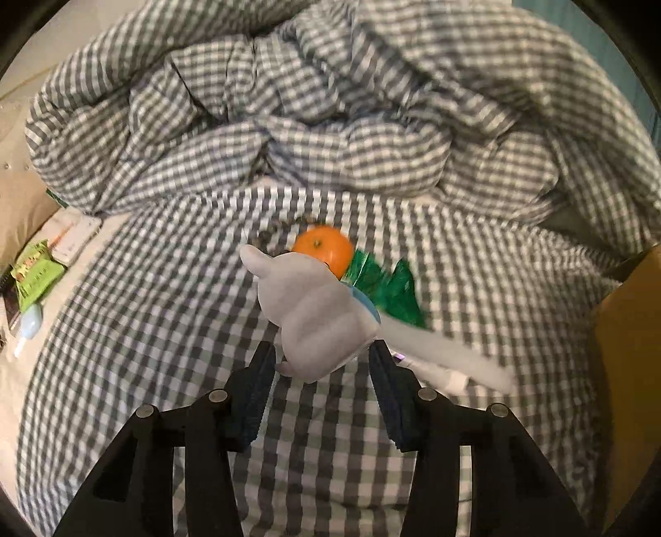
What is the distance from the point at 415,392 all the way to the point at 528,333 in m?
0.208

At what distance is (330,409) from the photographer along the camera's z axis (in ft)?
0.530

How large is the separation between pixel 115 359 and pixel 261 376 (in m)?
0.189

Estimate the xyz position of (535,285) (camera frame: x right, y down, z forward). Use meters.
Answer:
(0.257, 0.002, 0.227)

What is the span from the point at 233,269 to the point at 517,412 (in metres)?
0.299

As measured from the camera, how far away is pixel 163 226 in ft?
0.937

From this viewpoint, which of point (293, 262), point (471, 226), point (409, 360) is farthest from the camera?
point (471, 226)

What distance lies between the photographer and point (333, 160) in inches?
11.64

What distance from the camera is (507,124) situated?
0.213 m

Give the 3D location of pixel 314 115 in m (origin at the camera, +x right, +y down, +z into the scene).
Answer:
(-0.008, -0.219, 0.282)

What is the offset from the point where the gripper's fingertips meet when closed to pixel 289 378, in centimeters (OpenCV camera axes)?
(-2.2, 3.4, 4.5)

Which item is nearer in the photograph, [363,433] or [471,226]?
[363,433]

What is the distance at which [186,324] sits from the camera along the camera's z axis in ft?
0.662

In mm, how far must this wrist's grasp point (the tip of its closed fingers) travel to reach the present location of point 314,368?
31

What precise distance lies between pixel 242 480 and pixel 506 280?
0.312 meters

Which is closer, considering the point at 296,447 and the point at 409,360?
the point at 296,447

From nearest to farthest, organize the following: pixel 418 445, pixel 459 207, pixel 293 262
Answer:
1. pixel 418 445
2. pixel 293 262
3. pixel 459 207

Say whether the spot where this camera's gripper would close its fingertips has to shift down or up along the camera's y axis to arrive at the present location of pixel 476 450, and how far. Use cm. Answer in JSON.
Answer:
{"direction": "down", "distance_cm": 1.7}

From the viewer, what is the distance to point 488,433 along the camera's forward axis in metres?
0.055

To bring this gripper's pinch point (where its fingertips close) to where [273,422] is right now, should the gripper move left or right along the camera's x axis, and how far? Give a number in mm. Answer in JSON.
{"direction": "left", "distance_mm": 32}

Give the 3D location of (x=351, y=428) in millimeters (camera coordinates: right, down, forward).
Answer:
(21, 98, 152)

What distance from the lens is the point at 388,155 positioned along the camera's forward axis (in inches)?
11.06

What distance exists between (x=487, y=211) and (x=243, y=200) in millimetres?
332

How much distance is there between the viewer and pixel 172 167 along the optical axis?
0.293 m

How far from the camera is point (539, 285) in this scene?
0.226 m

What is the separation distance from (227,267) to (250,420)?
0.658ft

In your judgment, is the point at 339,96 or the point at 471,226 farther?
the point at 471,226
